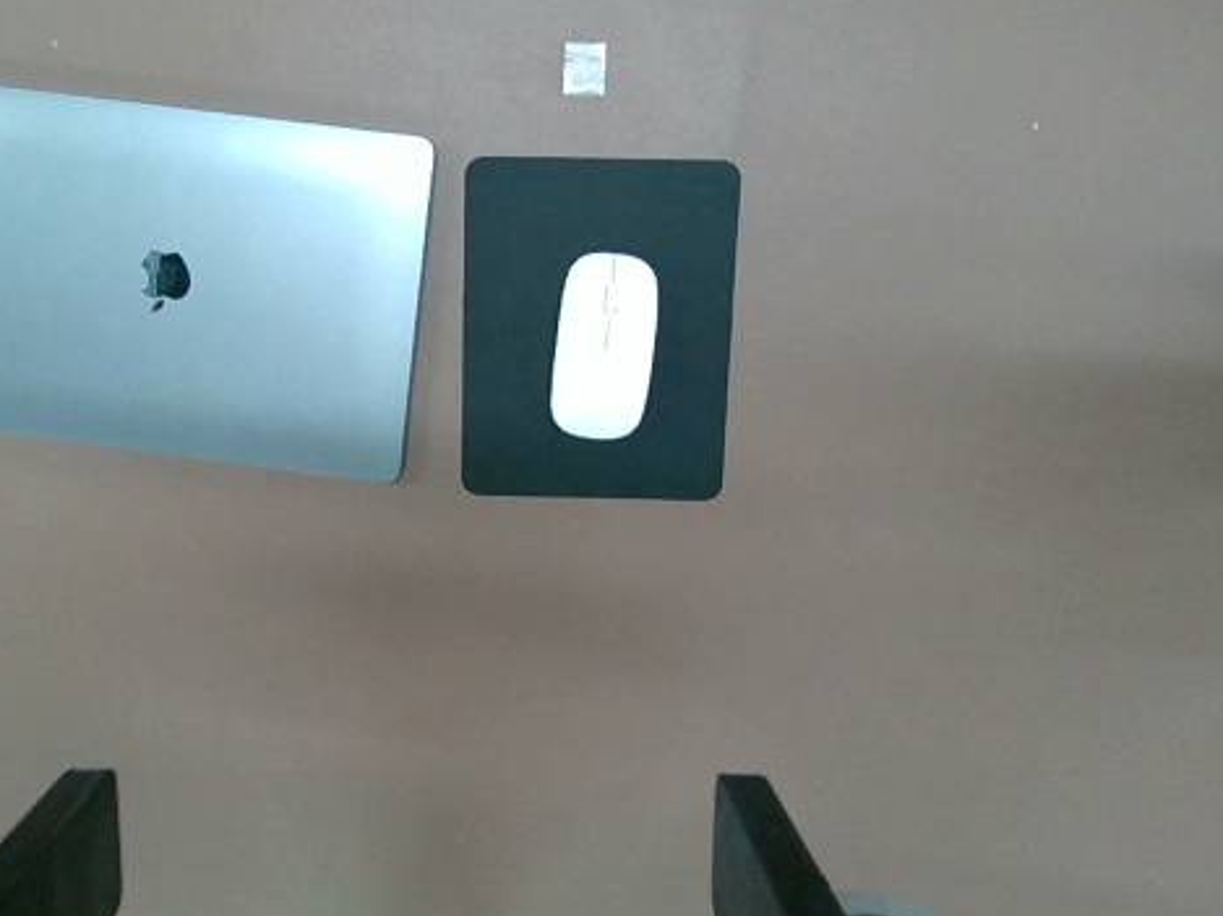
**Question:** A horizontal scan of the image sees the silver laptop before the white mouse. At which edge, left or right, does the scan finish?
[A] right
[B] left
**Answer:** A

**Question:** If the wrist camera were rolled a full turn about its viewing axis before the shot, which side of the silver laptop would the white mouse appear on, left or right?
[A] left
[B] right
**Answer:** B

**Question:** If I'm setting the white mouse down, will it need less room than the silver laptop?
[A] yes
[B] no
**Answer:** A

